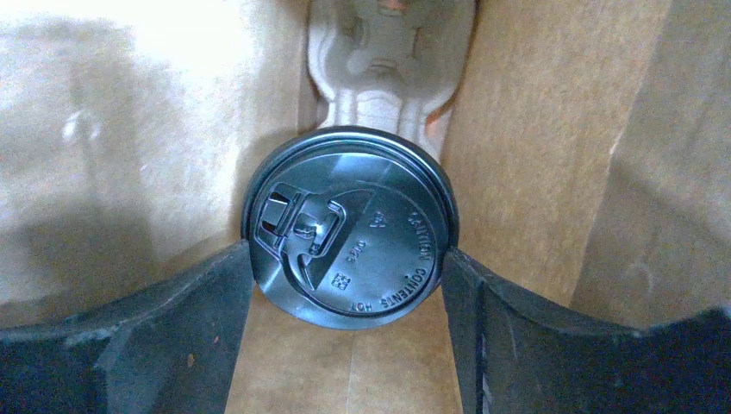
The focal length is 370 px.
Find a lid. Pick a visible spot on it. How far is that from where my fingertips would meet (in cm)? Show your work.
Where the fingertips would meet: at (346, 249), depth ≈ 14.9 cm
Lid: at (351, 226), depth ≈ 14.2 cm
Ahead = object depth − fingertip depth = 14.2 − 14.9 = -0.7 cm
Right of the fingertips ≈ 0.2 cm
Down from the fingertips ≈ -1.0 cm
Total distance = √(ahead² + right² + down²) = √((-0.7)² + 0.2² + (-1.0)²) = 1.2 cm
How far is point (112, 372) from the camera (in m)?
0.065
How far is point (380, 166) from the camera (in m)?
0.138
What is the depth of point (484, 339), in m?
0.092
